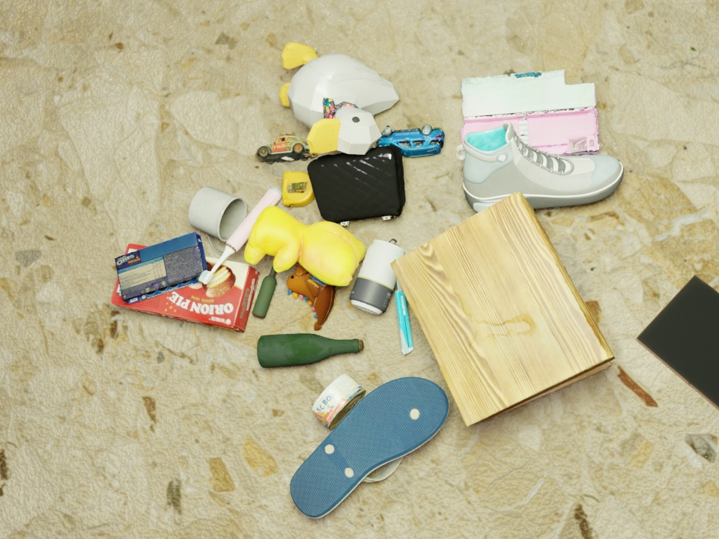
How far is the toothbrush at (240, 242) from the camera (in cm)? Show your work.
Edge pixels: (277, 189), (202, 284)
Real size across the line of sight ≈ 20.8 cm
Size in pixels = sqrt((277 - 202)^2 + (284 - 189)^2) = 121 px
Focal length ≈ 690 px
Distance from the camera = focal length * real size / size in pixels = 690 * 20.8 / 121 = 118.6 cm
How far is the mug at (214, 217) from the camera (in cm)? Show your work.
Edge pixels: (192, 199), (242, 222)
Real size across the line of sight ≈ 9.7 cm
Size in pixels = sqrt((242 - 192)^2 + (222 - 199)^2) = 55 px
Distance from the camera = focal length * real size / size in pixels = 690 * 9.7 / 55 = 121.7 cm
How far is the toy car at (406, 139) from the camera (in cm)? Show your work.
Edge pixels: (377, 143), (444, 140)
Real size across the line of sight ≈ 11.5 cm
Size in pixels = sqrt((444 - 377)^2 + (143 - 140)^2) = 67 px
Distance from the camera = focal length * real size / size in pixels = 690 * 11.5 / 67 = 118.4 cm
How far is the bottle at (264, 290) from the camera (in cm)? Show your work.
Edge pixels: (273, 269), (257, 317)
Real size across the line of sight ≈ 8.9 cm
Size in pixels = sqrt((273 - 257)^2 + (317 - 269)^2) = 51 px
Distance from the camera = focal length * real size / size in pixels = 690 * 8.9 / 51 = 120.4 cm
